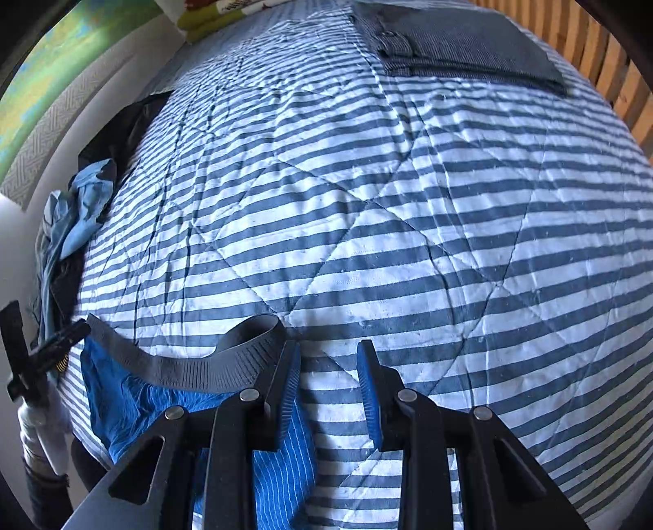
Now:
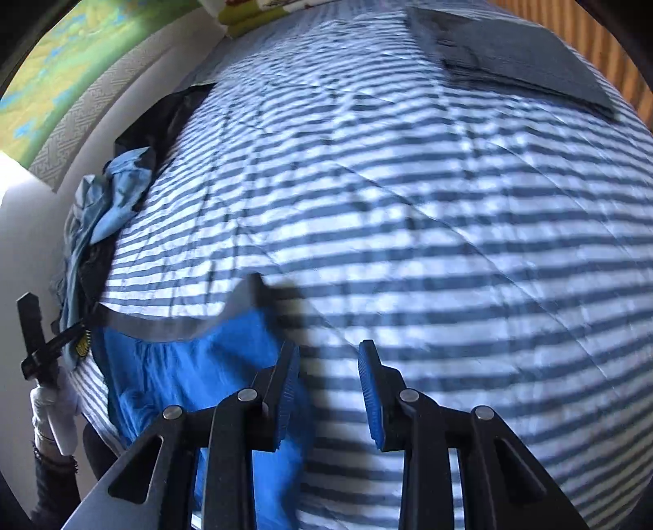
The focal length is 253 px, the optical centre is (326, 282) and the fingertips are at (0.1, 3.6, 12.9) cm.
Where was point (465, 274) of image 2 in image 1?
[399, 250]
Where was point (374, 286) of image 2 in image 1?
[312, 271]
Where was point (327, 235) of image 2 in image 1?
[267, 227]
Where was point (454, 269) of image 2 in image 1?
[387, 247]
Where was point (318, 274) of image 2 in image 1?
[260, 263]
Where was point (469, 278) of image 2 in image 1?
[403, 254]
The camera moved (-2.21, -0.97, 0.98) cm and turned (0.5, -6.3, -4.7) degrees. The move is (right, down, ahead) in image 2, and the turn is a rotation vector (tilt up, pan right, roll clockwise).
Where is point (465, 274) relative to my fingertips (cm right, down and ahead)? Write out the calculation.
Match in image 1: (399, 250)
Lens distortion: too large to triangulate
Estimated depth ≈ 14.2 cm
Right of the camera ≈ 8.7 cm
Down from the camera ≈ -0.5 cm
From the fingertips = (right, down, depth) - fingertips = (8.7, -0.5, 14.2) - (0.1, 3.6, 12.9) = (8.6, -4.1, 1.3) cm
Between the fingers? no
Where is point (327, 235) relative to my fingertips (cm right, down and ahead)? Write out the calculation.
Match in image 1: (267, 227)
Lens distortion: small
Without the rotation = (267, 227) rotated by (-0.5, 6.3, 4.7) degrees = (300, 227)
Shift in x = 300 - 327 = -27 px
Pixels from centre = 300 - 326 = -26 px
Depth = (focal length * move right - pixels from centre * move ahead) / shift = (253 * (-2.21) - (-26) * 0.98) / (-27) = (-559.13 - (-25.48)) / (-27) = -533.65 / (-27) = 19.8 cm
Right of the camera = (x - centre x) * depth / focal length = (327 - 326) * 19.8 / 253 = 0.1 cm
Down from the camera = (y - centre y) * depth / focal length = (235 - 282) * 19.8 / 253 = -3.7 cm
From the fingertips = (right, down, depth) - fingertips = (0.1, -3.7, 19.8) - (0.1, 3.6, 12.9) = (0.0, -7.3, 6.9) cm
Between the fingers? no
